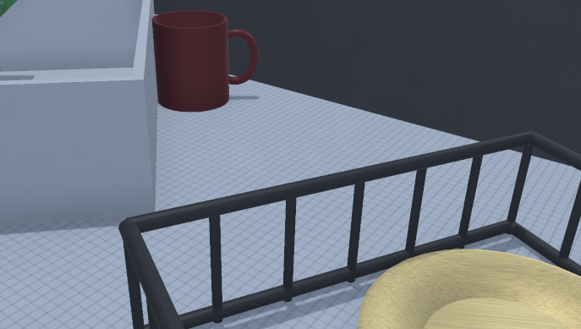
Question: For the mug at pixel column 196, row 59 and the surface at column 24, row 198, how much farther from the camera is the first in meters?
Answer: Estimated 0.202 meters.

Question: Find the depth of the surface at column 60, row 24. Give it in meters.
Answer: That's 0.777 meters.

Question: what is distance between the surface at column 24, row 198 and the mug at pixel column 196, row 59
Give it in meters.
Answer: Straight line: 0.271 meters.

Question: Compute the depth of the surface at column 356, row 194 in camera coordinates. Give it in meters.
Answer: The camera is 0.389 meters from the surface at column 356, row 194.

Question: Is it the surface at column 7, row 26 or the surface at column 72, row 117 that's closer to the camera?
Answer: It looks like the surface at column 72, row 117 is nearer.

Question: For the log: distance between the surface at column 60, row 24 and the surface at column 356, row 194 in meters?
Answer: Roughly 0.565 meters in a straight line.

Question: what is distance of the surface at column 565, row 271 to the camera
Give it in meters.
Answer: 0.416 meters.

